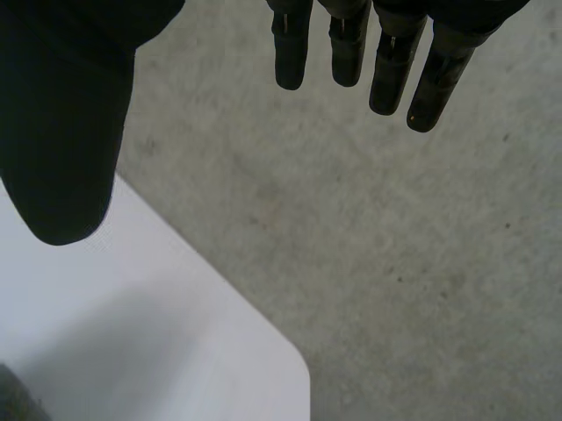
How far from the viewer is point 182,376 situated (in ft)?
1.15

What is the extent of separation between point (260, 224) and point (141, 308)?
23.0cm

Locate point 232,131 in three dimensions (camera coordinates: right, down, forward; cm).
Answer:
(-7.0, -11.7, 52.9)

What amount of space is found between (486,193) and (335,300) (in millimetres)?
283

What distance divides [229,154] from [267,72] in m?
0.13

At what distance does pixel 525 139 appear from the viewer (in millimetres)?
487

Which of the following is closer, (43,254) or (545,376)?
(43,254)

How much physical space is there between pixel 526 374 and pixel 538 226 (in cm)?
24.6

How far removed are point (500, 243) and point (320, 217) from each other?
0.898ft

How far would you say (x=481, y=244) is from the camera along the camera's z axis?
0.52 metres

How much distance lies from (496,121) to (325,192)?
10.30 inches

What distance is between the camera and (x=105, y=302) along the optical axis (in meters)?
0.34

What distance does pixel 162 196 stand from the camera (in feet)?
1.83

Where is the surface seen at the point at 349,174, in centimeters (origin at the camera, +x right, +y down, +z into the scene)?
(10.9, -5.0, 52.5)

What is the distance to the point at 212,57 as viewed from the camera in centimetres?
51.0

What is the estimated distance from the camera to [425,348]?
56.4 cm

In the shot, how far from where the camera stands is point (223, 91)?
1.701 feet

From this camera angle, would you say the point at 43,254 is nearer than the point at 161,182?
Yes

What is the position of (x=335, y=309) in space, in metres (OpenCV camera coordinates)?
(0.094, 0.167, 0.569)

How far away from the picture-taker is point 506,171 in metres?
0.50

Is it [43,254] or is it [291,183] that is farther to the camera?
[291,183]
